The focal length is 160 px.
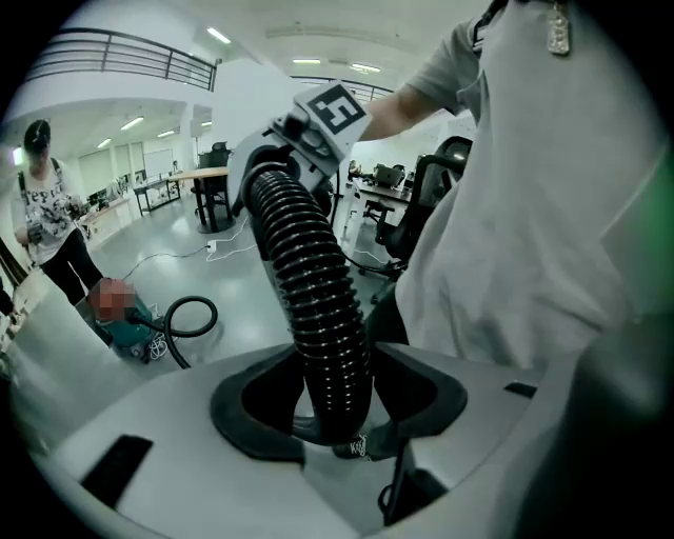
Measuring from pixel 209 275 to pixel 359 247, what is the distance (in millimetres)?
1717

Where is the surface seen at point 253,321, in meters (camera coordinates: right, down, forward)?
(-0.570, 0.382, 0.976)

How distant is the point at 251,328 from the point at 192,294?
0.643m

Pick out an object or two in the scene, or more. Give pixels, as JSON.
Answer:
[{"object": "hose", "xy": [316, 304]}]

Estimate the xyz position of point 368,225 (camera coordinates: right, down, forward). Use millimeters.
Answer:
(564, -728, 2809)

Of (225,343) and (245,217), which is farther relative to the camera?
(245,217)

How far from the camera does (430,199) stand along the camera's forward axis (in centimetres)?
78.4

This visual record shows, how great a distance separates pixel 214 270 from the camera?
1.272 meters

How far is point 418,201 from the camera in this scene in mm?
818

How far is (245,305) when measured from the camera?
106.2 centimetres

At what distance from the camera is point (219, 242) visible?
162.5 cm

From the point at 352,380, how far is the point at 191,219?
323.2 centimetres

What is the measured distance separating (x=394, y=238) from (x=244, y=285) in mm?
1214

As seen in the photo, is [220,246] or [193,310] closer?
[193,310]

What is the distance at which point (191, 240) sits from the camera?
156.9cm

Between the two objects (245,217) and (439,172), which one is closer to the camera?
(439,172)

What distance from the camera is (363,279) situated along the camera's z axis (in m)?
1.532

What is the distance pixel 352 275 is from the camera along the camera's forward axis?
155.8 centimetres
